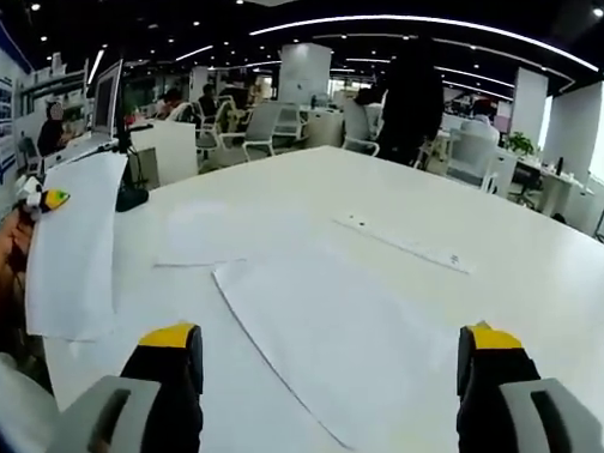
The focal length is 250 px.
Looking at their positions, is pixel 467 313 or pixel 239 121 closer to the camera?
pixel 467 313

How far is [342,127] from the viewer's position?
3.527m

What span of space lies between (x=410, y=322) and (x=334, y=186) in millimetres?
468

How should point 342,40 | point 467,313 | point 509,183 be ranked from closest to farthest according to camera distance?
point 467,313, point 509,183, point 342,40

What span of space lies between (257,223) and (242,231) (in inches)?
1.62

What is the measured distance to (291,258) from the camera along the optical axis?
39.5cm

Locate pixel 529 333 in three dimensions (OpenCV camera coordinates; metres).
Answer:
(0.318, 0.162, 0.225)

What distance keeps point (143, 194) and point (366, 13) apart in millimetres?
4403

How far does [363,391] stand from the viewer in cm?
20.4

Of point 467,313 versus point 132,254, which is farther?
point 132,254

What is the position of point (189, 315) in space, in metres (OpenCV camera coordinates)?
(-0.141, 0.111, 0.279)

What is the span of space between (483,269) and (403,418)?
12.78 inches

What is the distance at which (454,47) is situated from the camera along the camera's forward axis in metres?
3.523

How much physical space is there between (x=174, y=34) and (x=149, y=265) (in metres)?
5.551

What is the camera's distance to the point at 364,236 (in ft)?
1.500

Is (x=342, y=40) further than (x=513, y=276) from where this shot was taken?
Yes

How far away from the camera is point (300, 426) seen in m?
0.173

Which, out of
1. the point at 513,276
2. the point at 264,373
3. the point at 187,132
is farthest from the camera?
the point at 187,132

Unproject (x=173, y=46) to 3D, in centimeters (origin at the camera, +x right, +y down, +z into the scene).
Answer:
(-304.6, -393.8, 402.8)

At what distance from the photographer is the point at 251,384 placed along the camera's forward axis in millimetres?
210

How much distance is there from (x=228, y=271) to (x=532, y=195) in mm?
4055

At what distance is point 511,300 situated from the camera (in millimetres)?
291

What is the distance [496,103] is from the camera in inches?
144.56
